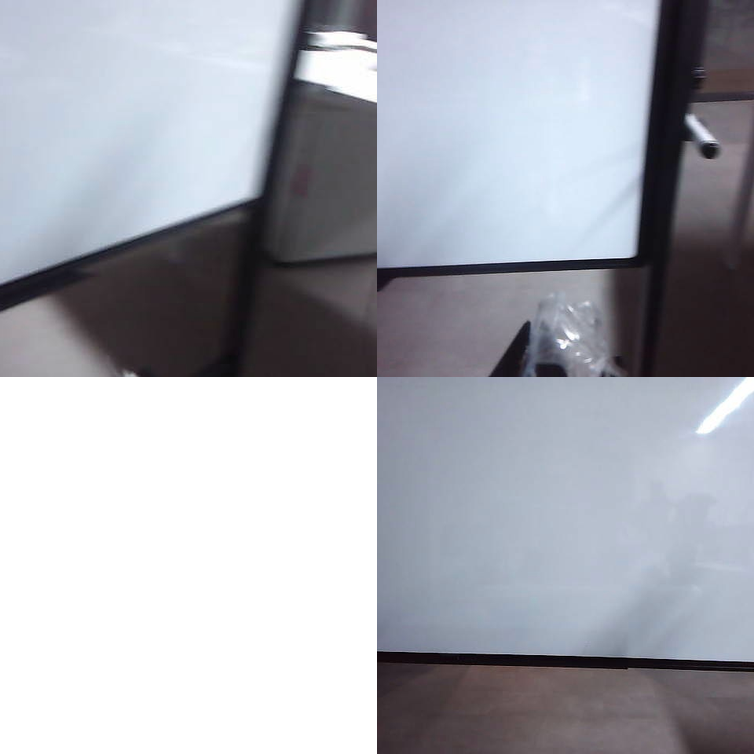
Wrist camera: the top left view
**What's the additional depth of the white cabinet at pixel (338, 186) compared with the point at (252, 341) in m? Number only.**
0.25

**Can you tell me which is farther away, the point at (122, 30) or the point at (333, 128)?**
point at (333, 128)

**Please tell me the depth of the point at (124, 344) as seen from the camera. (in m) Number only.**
1.44

